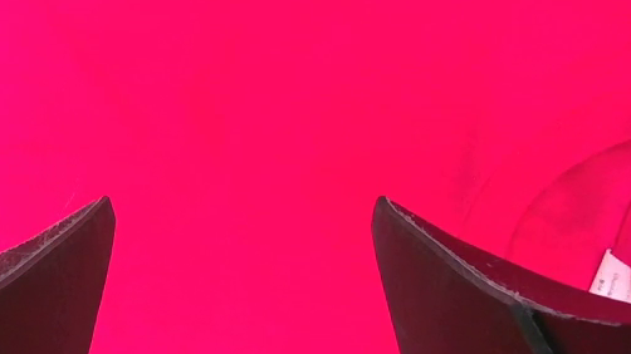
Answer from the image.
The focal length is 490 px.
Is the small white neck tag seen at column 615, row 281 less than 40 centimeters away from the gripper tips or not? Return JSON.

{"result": true}

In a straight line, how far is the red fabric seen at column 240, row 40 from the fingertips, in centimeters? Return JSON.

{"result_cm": 12.2}

